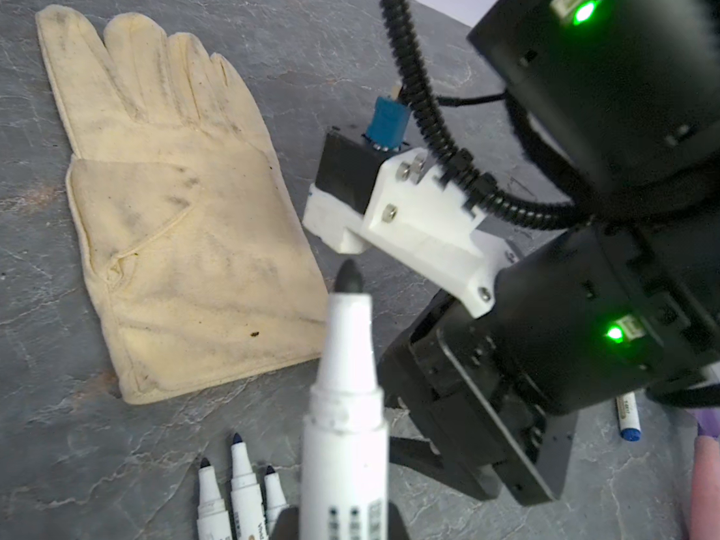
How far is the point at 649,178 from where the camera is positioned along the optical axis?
0.118 meters

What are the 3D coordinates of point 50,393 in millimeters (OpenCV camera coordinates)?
(-136, 51, 181)

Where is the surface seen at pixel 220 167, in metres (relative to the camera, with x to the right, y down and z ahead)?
(-0.092, -0.062, 0.284)

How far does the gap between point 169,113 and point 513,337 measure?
0.795ft

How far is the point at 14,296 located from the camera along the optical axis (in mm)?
191

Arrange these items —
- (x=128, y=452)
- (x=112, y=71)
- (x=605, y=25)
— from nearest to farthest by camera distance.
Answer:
(x=605, y=25) < (x=128, y=452) < (x=112, y=71)

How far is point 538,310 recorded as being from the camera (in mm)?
154

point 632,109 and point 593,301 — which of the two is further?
point 593,301

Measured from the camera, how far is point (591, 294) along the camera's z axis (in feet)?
0.474

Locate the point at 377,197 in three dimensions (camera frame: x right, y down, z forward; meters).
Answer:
(0.006, -0.026, 0.176)

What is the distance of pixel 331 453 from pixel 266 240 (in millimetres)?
230

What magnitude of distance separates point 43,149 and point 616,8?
263mm

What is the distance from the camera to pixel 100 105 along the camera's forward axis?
0.252 meters

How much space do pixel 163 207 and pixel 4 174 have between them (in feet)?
0.254

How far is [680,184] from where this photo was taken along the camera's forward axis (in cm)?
12.2

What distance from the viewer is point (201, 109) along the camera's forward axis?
0.956 ft

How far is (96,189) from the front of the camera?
0.733 feet

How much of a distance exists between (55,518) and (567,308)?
20.4 centimetres

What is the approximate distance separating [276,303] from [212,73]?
0.547 feet

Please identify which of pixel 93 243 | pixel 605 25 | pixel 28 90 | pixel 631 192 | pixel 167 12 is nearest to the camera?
pixel 605 25

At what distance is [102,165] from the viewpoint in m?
0.233

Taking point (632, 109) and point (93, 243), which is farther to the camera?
point (93, 243)

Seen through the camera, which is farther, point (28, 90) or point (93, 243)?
point (28, 90)
